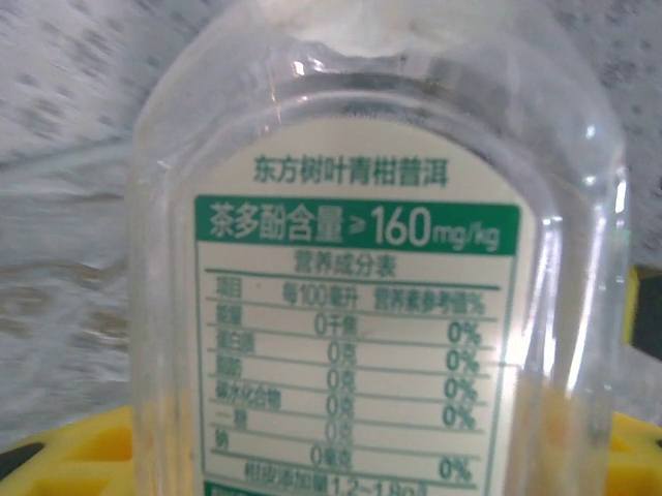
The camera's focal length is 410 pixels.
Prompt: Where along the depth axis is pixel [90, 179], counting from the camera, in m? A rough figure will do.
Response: 0.43 meters.

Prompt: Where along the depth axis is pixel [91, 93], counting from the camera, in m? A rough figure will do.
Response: 0.42 meters.

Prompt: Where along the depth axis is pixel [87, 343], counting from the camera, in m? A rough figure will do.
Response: 0.35 meters.

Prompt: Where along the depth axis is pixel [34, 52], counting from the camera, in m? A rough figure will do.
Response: 0.36 meters.

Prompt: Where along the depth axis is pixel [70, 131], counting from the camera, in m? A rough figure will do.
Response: 0.44 meters.

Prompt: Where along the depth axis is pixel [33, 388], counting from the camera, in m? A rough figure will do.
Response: 0.32 meters.

